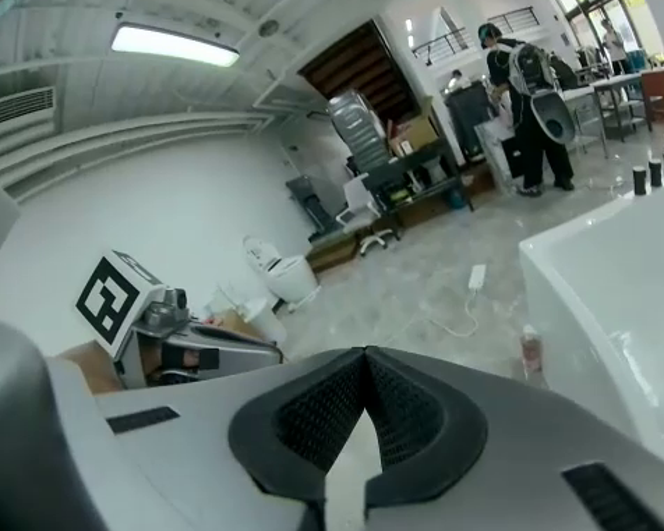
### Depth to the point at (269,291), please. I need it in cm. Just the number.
293

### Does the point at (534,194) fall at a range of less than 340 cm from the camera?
Yep.

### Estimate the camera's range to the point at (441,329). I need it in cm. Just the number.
115

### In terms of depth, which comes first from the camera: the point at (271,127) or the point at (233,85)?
point at (233,85)

